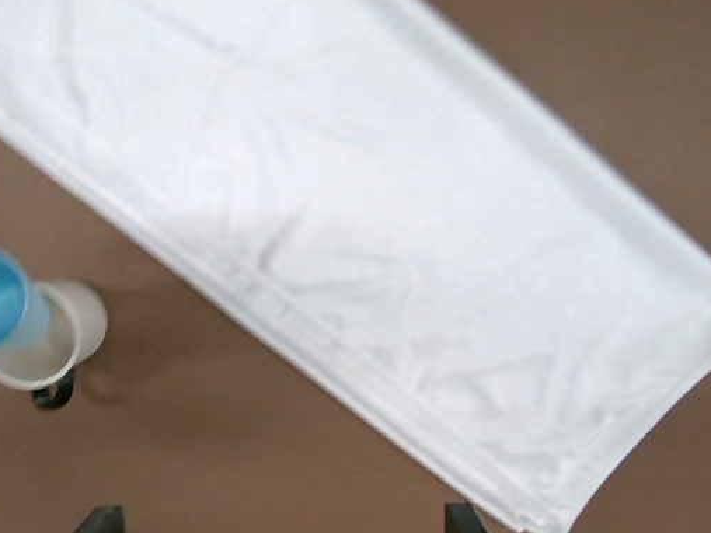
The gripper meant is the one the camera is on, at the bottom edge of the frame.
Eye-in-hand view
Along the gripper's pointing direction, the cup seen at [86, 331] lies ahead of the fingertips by 32 centimeters.
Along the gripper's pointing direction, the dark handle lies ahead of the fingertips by 36 centimeters.
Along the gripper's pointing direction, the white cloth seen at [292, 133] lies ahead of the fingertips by 37 centimeters.
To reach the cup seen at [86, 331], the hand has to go left.
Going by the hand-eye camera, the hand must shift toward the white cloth up.
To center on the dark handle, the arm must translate left.
